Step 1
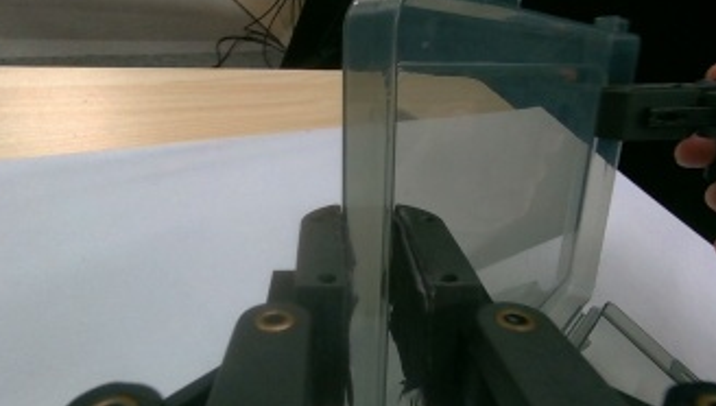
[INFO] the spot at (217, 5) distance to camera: 1782 millimetres
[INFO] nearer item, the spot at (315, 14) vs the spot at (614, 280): The spot at (614, 280)
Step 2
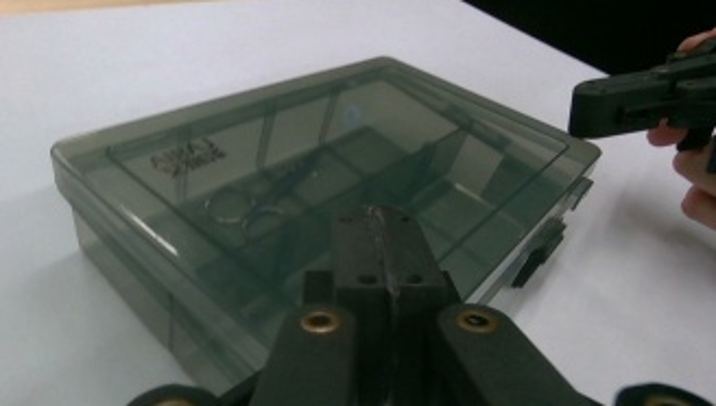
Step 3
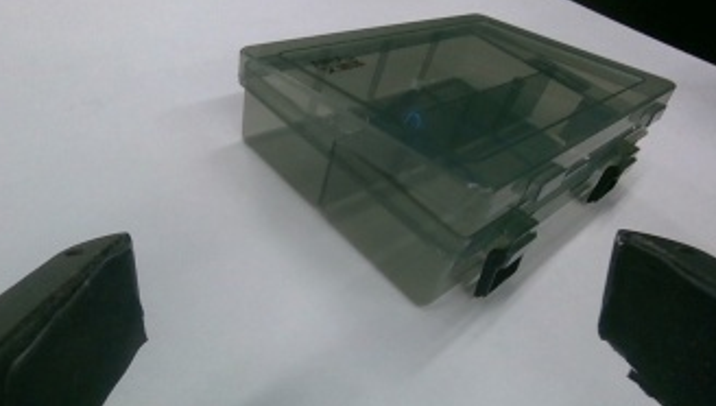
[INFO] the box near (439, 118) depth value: 245 millimetres
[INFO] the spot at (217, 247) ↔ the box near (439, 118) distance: 129 millimetres
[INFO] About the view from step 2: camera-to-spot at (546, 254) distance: 221 millimetres
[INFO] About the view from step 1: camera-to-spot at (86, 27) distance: 1430 millimetres
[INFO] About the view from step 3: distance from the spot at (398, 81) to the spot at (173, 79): 141 millimetres
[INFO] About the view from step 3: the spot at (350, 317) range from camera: 177 millimetres
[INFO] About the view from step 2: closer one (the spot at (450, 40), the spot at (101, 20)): The spot at (101, 20)
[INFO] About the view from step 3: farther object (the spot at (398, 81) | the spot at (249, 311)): The spot at (398, 81)
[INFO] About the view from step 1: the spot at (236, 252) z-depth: 215 millimetres
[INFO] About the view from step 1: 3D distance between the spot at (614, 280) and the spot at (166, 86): 360 millimetres
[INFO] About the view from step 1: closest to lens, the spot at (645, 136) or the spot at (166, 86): The spot at (645, 136)
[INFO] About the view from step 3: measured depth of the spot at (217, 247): 186 millimetres
